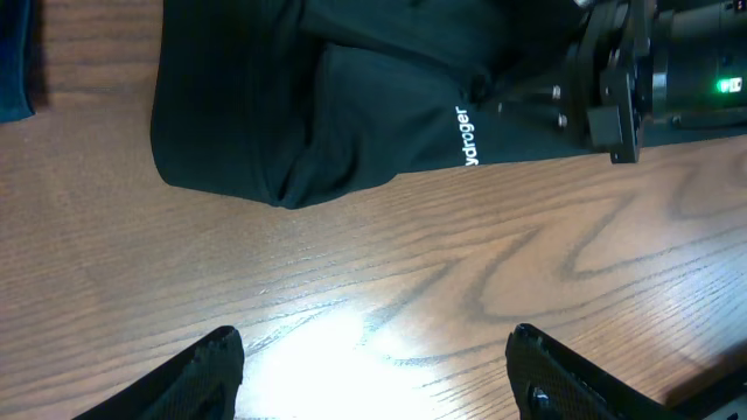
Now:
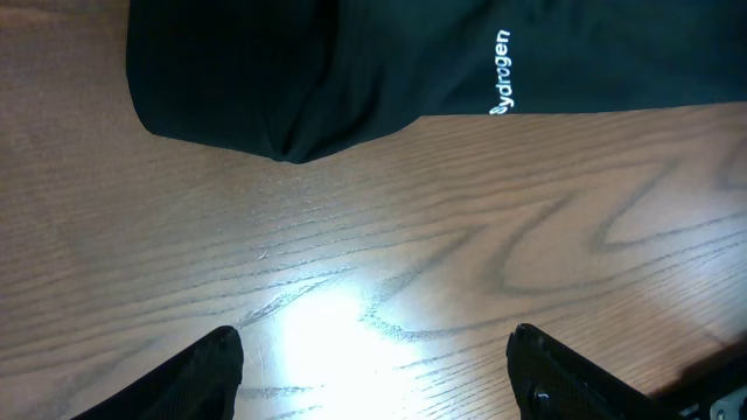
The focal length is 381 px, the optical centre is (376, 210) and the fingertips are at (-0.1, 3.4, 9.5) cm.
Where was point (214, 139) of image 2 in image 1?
[220, 188]
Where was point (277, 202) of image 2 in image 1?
[275, 243]
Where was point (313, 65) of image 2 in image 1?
[302, 131]
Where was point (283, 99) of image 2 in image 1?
[278, 156]
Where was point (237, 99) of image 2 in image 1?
[240, 156]
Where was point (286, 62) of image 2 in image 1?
[280, 127]
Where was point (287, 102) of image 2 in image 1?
[282, 158]
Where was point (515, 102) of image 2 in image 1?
[479, 159]
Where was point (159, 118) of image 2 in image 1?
[175, 171]
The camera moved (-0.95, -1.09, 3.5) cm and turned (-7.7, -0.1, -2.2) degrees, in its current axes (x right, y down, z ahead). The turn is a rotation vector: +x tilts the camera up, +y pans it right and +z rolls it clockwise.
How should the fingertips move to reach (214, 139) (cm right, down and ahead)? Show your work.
In image 1: (220, 188)
Lens distortion: small
Corrected for the turn = (220, 188) rotated by (7.7, 0.1, 2.2) degrees = (220, 130)
Disparity in y = 130 - 139 = -9 px, too small to triangulate
Depth by eye ≈ 20.5 cm
Right of the camera = (x - centre x) · depth / focal length = (214 - 376) · 20.5 / 381 = -8.7 cm
Down from the camera = (y - centre y) · depth / focal length = (139 - 210) · 20.5 / 381 = -3.8 cm
From the fingertips = (right, down, depth) - fingertips = (-8.7, -3.8, 20.5) - (-0.1, 3.4, 9.5) = (-8.6, -7.2, 11.0) cm
Between the fingers? no
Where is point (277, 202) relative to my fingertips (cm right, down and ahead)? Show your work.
In image 1: (275, 243)
Lens distortion: small
Corrected for the turn = (275, 243) rotated by (7.7, 0.1, 2.2) degrees = (276, 188)
Disparity in y = 188 - 202 = -14 px
Pixels from centre = 188 - 210 = -22 px
Depth = (focal length · move down - pixels from centre · move ahead) / disparity = (381 · (-1.09) - (-22) · 3.5) / (-14) = (-415.29 - (-77)) / (-14) = -338.29 / (-14) = 24.2 cm
Right of the camera = (x - centre x) · depth / focal length = (277 - 376) · 24.2 / 381 = -6.3 cm
Down from the camera = (y - centre y) · depth / focal length = (202 - 210) · 24.2 / 381 = -0.5 cm
From the fingertips = (right, down, depth) - fingertips = (-6.3, -0.5, 24.2) - (-0.1, 3.4, 9.5) = (-6.2, -3.9, 14.7) cm
Between the fingers? no
